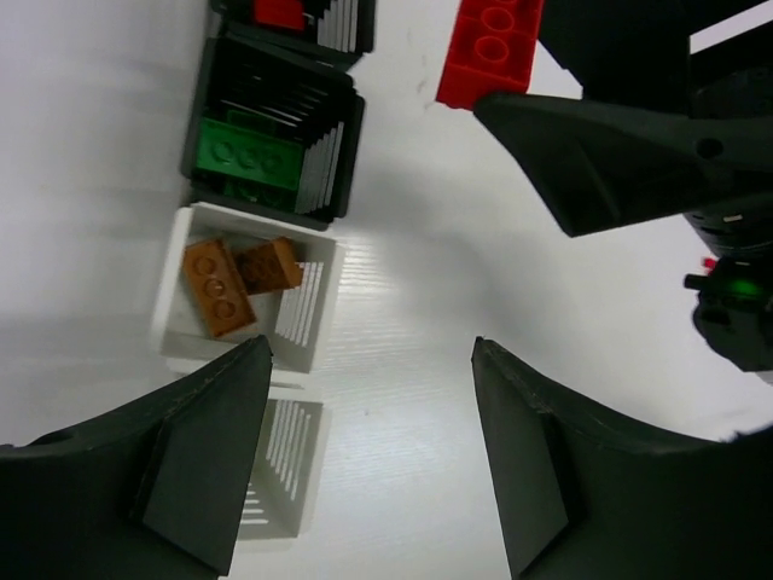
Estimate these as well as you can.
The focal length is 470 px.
Q1. Which half of the photo could be discarded by mistake without losing the part of the white bin at column 167, row 307, right or left?
(A) right
(B) left
A1. (A) right

Q2. To centre the white bin at column 167, row 307 in the photo, should the camera be panned left or right?
(A) right
(B) left
A2. (B) left

